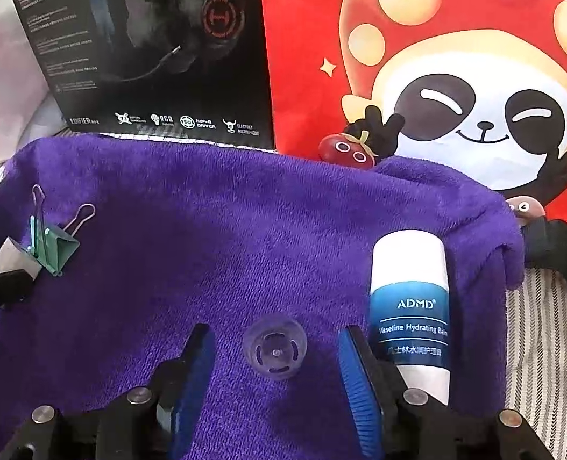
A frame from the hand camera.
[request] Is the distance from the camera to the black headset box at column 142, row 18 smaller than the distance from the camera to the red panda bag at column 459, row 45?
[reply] No.
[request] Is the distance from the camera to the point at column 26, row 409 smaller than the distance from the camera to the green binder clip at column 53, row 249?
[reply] Yes.
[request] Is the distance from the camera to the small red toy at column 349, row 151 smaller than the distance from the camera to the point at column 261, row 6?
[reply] No.
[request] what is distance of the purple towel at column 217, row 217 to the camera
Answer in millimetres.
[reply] The camera is 186 mm from the purple towel at column 217, row 217.
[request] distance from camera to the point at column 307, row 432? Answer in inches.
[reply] Roughly 4.8 in.
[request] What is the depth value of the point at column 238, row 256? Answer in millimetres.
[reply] Around 173 mm.
